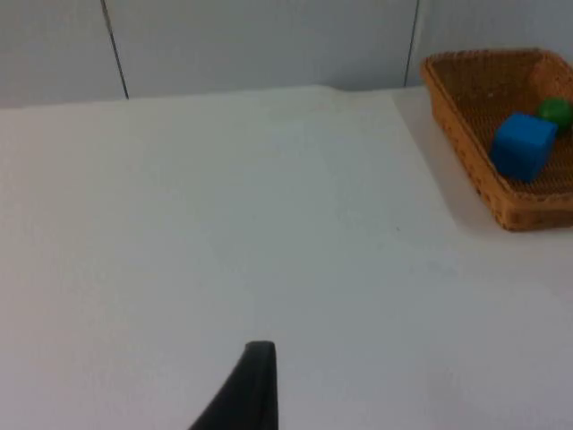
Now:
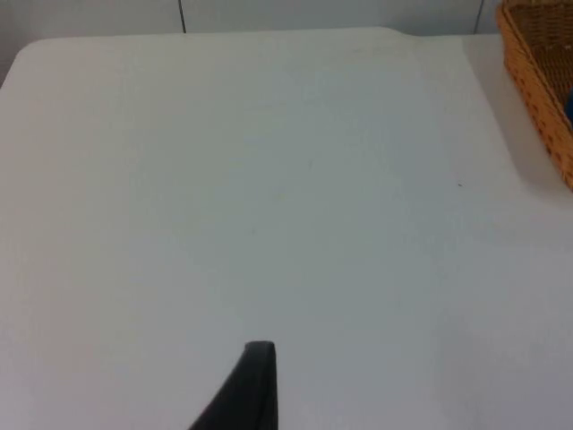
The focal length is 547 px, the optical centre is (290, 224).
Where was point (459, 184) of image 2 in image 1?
[398, 229]
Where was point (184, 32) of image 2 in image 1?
[127, 98]
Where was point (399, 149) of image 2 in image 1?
[340, 198]
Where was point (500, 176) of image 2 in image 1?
[436, 219]
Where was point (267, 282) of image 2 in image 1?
[217, 339]
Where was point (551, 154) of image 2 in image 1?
[481, 195]
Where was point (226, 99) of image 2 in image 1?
[170, 160]
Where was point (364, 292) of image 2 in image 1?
[314, 341]
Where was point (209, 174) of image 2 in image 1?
[156, 234]
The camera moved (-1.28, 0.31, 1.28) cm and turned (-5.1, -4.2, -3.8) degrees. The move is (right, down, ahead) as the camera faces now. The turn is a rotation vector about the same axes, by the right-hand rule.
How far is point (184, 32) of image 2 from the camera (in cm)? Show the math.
In image 1: (127, 98)
Lens distortion: small
Without the rotation = (127, 98) rotated by (5.1, 4.2, 3.8) degrees = (177, 39)
Disparity in x = 177 - 184 = -7 px, too small to triangulate
Depth by eye ≈ 74.4 cm
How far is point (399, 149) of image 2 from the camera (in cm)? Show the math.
In image 1: (340, 198)
Lens distortion: small
Without the rotation = (340, 198) rotated by (5.1, 4.2, 3.8) degrees = (385, 153)
Disparity in x = 385 - 399 = -14 px
Pixels from centre = 385 - 290 = 95 px
Depth = (focal length * move right - pixels from centre * move ahead) / disparity = (547 * (-1.28) - 95 * 1.28) / (-14) = (-700.16 - 121.6) / (-14) = -821.76 / (-14) = 58.7 cm
